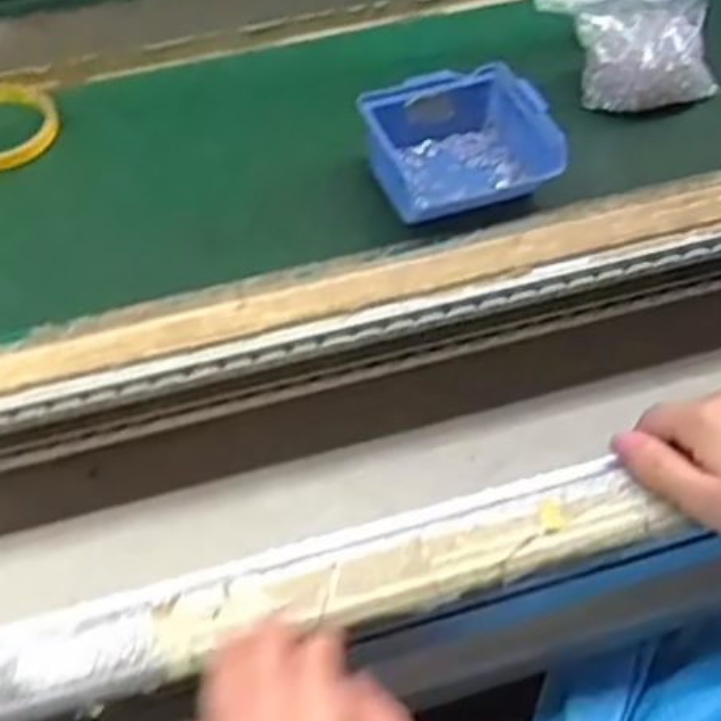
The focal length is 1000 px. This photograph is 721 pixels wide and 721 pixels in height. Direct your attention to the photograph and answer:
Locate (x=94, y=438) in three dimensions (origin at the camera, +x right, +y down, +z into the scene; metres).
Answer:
(-0.151, 0.044, 0.568)

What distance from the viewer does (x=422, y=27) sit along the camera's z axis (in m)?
0.729

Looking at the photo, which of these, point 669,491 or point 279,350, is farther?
point 279,350

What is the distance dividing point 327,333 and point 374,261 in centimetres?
5.2

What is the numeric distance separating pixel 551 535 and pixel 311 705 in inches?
5.87

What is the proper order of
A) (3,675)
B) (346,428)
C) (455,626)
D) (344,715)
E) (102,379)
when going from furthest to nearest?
(346,428) > (102,379) > (455,626) > (3,675) > (344,715)

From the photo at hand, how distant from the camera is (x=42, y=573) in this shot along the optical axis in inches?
23.52

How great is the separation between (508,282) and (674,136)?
18.8 centimetres

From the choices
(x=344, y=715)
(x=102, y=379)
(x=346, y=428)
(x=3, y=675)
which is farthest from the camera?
(x=346, y=428)

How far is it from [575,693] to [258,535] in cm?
20.8

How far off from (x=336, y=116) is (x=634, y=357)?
261 millimetres

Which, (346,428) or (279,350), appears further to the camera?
(346,428)

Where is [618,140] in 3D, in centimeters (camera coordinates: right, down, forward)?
(17.2, -14.6, 67.3)

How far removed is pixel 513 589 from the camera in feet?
1.575

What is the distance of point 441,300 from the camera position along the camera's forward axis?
0.574 m

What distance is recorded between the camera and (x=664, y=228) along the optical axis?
23.54 inches

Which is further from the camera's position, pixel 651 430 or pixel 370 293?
pixel 370 293

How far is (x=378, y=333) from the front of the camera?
1.873 ft

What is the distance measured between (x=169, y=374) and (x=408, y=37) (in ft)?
1.086

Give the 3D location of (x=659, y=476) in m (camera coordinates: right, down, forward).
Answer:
(0.143, 0.056, 0.480)

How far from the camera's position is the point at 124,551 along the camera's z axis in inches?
23.71

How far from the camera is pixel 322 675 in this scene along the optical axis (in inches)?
15.95

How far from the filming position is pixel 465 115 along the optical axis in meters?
0.633
